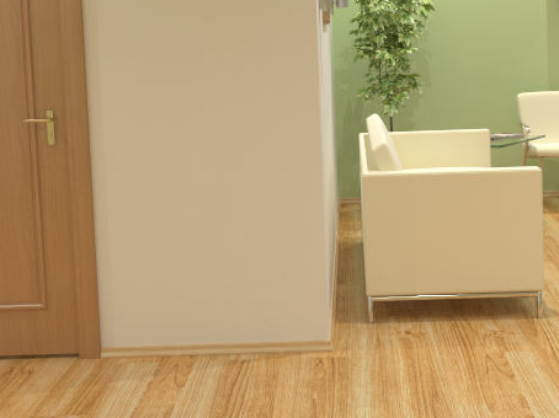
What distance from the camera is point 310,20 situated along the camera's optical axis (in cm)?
477

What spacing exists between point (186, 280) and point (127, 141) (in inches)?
26.8

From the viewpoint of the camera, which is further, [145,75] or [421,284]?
[421,284]

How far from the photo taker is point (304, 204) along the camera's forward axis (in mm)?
4905

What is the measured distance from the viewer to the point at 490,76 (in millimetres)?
8791

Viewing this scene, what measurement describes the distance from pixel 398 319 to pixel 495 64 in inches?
153

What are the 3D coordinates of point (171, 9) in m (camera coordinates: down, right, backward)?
(-0.88, -0.48, -4.80)

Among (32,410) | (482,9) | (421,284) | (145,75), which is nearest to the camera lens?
(32,410)

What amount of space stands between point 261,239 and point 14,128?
1.21 meters

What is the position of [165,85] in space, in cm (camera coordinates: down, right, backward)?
(-55, -51, -486)

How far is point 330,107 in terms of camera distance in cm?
714

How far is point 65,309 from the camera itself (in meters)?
5.06

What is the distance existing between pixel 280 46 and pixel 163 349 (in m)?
1.48

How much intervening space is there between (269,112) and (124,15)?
77 cm

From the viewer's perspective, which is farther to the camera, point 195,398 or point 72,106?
point 72,106

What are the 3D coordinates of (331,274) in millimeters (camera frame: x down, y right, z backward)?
(358, 288, -6013)

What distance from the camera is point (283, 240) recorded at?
494cm

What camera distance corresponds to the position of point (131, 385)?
4669 millimetres

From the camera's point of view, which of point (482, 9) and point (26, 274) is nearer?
point (26, 274)

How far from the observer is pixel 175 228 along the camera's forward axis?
195 inches

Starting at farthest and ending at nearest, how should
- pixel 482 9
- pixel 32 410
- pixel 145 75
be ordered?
pixel 482 9, pixel 145 75, pixel 32 410

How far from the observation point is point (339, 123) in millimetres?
8936

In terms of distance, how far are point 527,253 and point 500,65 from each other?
378 centimetres
